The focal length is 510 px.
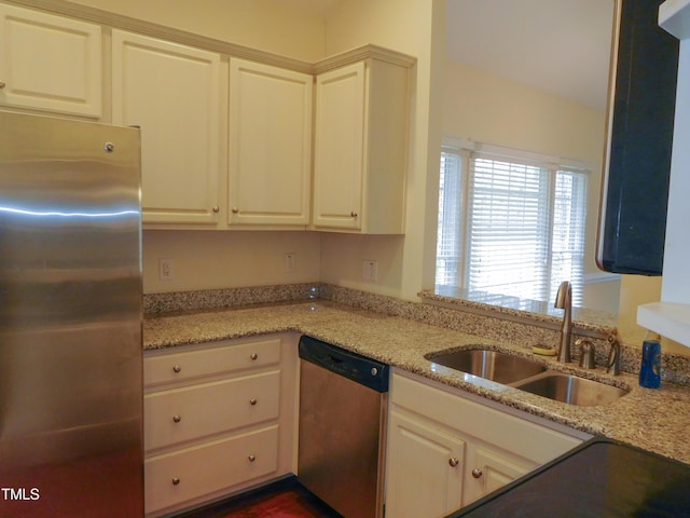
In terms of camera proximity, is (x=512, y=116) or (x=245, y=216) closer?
(x=245, y=216)

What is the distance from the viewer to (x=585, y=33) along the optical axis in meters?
3.67

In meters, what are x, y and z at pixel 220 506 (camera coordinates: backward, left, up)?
(-2.39, 0.59, -1.17)

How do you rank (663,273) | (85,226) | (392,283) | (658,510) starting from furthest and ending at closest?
(392,283), (85,226), (658,510), (663,273)

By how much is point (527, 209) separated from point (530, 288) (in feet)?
2.32

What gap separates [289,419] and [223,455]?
0.36m

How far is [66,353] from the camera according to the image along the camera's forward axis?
171 centimetres

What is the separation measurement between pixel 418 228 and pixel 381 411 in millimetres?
1016

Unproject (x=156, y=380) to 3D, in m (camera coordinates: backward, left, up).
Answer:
(-2.10, 0.78, -0.50)

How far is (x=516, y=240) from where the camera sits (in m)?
4.42

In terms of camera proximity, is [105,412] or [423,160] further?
[423,160]

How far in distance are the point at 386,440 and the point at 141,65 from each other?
6.30 feet

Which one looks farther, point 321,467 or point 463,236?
point 463,236

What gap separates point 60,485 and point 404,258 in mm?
1796

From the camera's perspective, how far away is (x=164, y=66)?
90.6 inches

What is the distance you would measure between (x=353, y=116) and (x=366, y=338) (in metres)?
1.13

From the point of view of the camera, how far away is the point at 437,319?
2520 millimetres

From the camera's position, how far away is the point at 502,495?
98 centimetres

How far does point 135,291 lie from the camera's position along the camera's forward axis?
1.81m

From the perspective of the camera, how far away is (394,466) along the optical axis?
198 centimetres

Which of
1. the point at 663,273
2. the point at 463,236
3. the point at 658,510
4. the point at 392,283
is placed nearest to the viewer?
the point at 663,273

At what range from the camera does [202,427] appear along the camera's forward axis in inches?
88.2

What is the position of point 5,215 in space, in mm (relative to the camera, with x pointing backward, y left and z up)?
(-1574, 1056, 136)
